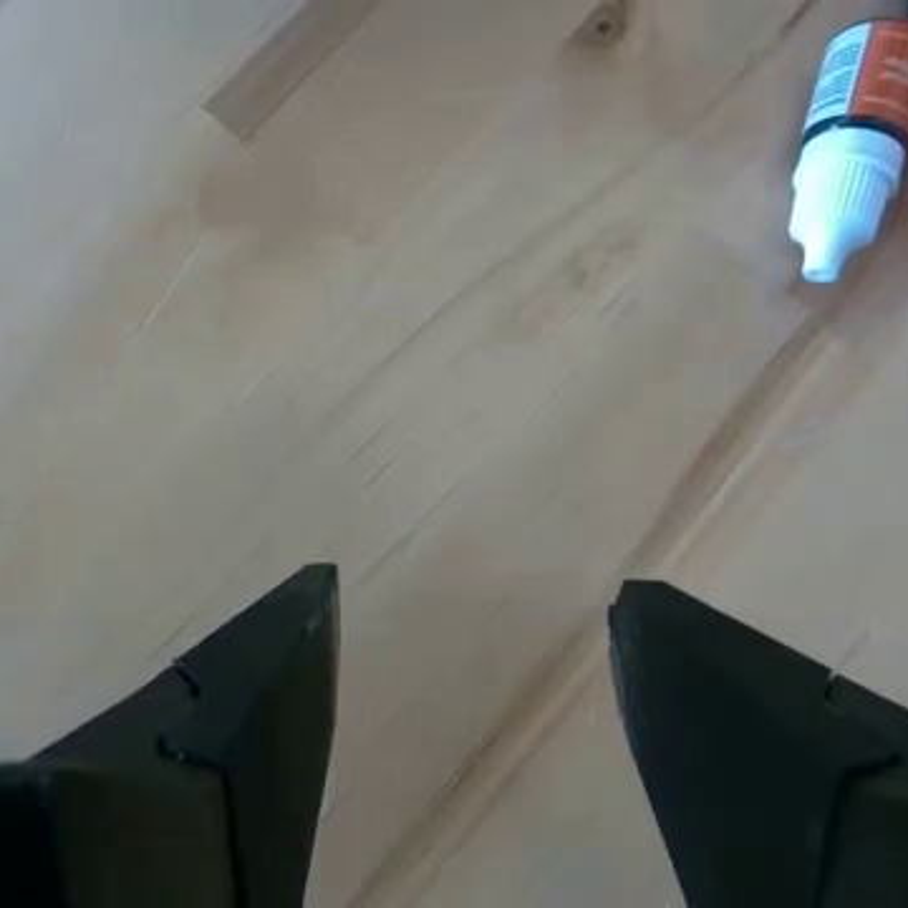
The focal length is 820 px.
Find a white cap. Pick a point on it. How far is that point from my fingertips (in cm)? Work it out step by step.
Where the fingertips would meet: at (483, 605), depth ≈ 11.0 cm
White cap: at (851, 160), depth ≈ 14.4 cm
Ahead = object depth - fingertip depth = 14.4 - 11.0 = 3.4 cm
Right of the fingertips ≈ 6.9 cm
Down from the fingertips ≈ -7.3 cm
Distance = √(ahead² + right² + down²) = √(3.4² + 6.9² + (-7.3)²) = 10.6 cm
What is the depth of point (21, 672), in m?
0.142
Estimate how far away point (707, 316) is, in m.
0.155
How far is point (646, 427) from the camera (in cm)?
15.2
